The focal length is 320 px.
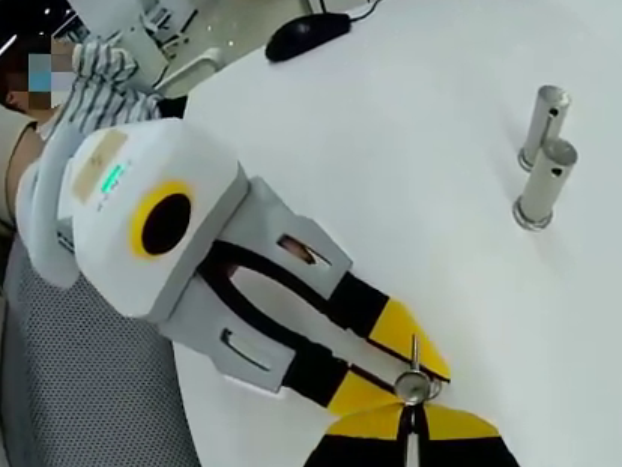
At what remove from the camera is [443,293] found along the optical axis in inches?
6.57

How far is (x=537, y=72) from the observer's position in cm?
20.9

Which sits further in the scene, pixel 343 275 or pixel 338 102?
pixel 338 102

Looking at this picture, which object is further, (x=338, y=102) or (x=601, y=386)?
(x=338, y=102)

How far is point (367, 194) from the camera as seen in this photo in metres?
0.217

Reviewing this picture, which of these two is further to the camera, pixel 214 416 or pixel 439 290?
pixel 214 416

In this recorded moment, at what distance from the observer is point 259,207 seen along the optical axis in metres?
0.134

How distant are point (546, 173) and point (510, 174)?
6.5 centimetres

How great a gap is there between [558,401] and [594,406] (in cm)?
2.5

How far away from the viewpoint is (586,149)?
6.40 inches

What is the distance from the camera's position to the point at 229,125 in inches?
13.00

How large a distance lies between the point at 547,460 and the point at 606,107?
11.08 inches

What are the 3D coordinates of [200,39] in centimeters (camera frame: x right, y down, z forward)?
(-132.3, -203.6, 279.1)

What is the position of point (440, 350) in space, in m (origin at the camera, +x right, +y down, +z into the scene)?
(0.069, 0.064, 0.154)

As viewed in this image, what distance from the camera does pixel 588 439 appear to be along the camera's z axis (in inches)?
3.67

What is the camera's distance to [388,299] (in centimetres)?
13.3

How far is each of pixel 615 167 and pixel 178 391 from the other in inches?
15.94

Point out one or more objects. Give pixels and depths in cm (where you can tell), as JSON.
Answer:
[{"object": "short metal pin", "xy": [413, 388], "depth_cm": 10.8}, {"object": "black mouse", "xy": [305, 35], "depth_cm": 33.1}, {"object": "thin cotter pin", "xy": [415, 356]}]
